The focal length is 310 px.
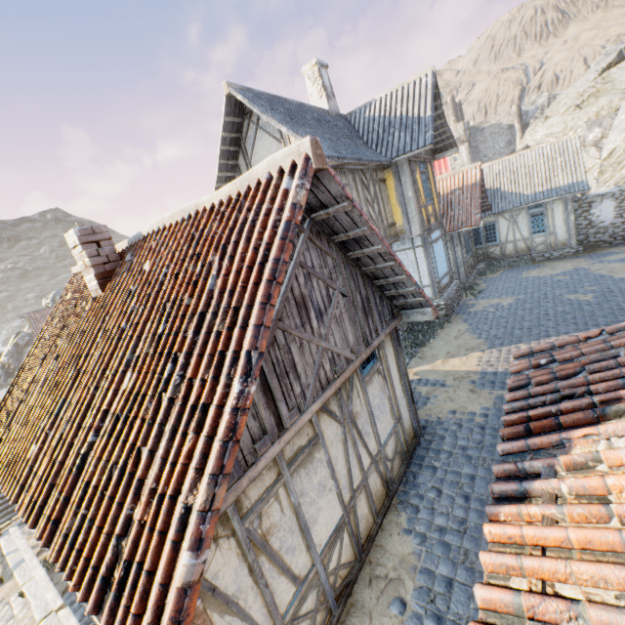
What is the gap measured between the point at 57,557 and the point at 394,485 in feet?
17.0

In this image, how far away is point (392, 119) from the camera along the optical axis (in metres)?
12.8

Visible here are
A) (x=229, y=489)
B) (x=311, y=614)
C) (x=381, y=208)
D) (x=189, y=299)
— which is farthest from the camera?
(x=381, y=208)

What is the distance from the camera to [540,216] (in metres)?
18.3

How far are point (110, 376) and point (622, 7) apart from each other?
406ft

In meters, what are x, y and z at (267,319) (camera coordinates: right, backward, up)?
(-0.38, -2.60, -0.06)

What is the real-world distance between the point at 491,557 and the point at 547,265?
66.4ft

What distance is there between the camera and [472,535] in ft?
16.1

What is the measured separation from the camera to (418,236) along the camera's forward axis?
43.9ft

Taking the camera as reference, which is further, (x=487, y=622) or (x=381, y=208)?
(x=381, y=208)

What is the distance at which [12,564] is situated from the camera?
7.08 meters

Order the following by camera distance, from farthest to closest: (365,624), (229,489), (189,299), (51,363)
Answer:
1. (51,363)
2. (365,624)
3. (189,299)
4. (229,489)

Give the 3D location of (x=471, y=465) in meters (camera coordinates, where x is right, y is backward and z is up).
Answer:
(3.14, -6.19, -3.03)

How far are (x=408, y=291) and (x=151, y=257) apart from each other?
431cm

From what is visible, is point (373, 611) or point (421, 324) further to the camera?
point (421, 324)

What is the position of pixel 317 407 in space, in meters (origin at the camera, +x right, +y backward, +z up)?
(0.07, -3.98, -1.21)

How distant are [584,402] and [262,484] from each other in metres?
3.17

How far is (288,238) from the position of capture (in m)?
2.89

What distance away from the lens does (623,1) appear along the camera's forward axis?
7369 centimetres

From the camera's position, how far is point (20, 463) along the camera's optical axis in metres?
4.39

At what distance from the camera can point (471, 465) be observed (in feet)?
20.3

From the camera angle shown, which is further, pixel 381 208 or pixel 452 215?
pixel 452 215

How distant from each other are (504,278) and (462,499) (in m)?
15.1
